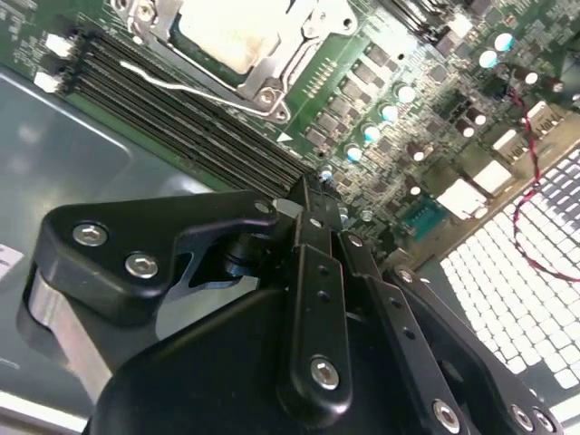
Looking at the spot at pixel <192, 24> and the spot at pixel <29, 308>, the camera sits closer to the spot at pixel <29, 308>.
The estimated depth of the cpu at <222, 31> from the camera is 0.169 metres.
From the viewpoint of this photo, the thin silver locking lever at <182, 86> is 0.187 metres away.
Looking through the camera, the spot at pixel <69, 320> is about 0.067 metres away.
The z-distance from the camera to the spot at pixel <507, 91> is 0.173 metres.
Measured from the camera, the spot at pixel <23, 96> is 0.185 metres away.
